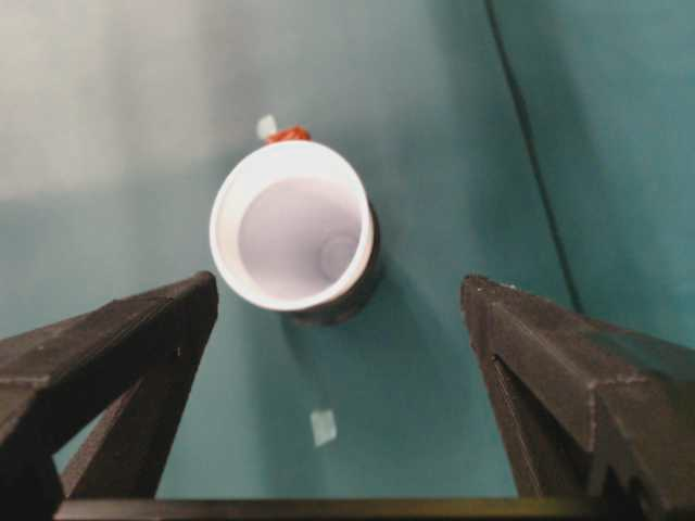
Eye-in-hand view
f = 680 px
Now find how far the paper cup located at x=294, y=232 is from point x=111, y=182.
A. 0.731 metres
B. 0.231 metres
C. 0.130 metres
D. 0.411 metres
C
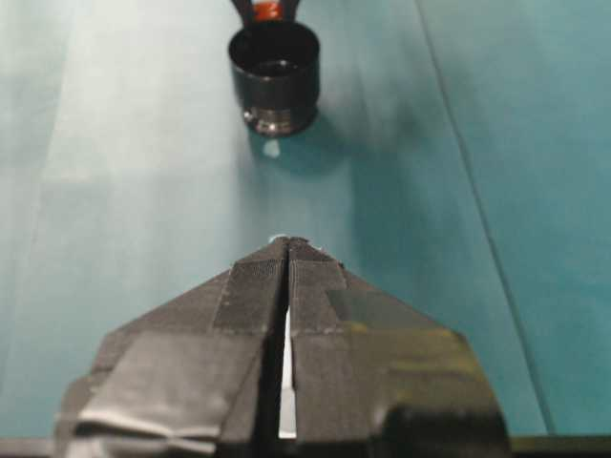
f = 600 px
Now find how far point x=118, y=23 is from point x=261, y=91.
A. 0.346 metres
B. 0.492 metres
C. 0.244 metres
C
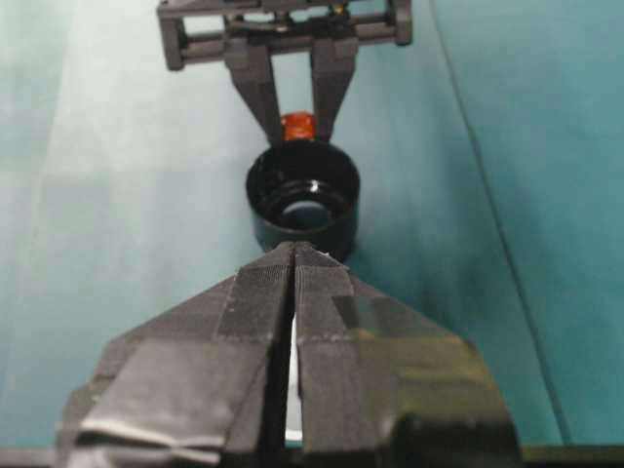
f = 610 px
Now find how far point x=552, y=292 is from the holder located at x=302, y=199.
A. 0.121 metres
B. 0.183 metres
B
